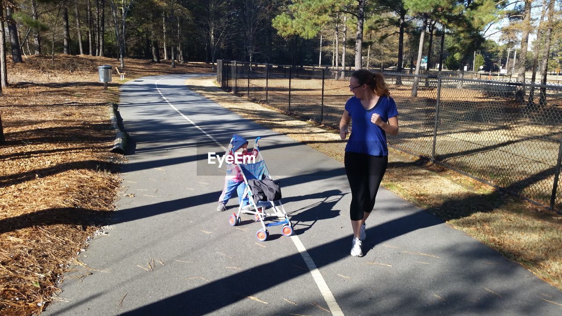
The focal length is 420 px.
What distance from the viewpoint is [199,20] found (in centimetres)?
5988

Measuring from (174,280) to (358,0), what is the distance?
2547 cm

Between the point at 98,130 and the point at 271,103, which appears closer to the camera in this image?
the point at 98,130

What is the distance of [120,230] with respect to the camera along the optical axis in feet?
16.7

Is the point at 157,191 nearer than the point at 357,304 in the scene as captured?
No

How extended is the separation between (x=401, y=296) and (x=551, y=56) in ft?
236

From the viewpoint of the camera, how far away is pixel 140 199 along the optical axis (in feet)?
20.4

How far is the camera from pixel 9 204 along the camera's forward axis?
555 cm

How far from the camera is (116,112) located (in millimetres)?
14391

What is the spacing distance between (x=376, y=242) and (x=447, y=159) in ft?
16.5

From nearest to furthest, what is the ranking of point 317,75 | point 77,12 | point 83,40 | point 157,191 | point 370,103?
1. point 370,103
2. point 157,191
3. point 317,75
4. point 77,12
5. point 83,40

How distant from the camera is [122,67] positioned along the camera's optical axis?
41.7 m

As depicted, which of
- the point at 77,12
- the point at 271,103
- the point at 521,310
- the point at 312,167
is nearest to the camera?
the point at 521,310

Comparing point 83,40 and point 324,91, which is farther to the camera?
point 83,40

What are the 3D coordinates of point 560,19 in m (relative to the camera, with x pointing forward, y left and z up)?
(18.16, -12.21, 6.04)

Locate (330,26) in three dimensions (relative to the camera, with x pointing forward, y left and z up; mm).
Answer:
(53500, -6407, 16964)

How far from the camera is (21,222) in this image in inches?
195

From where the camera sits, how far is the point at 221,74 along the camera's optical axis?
3133 centimetres

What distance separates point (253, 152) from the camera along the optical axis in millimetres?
5727

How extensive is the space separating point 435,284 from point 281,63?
74.5 m

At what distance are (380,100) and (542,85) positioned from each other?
326 centimetres

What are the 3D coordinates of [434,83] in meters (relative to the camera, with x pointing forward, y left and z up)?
(9.59, -3.55, 1.73)

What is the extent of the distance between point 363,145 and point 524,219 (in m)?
3.01
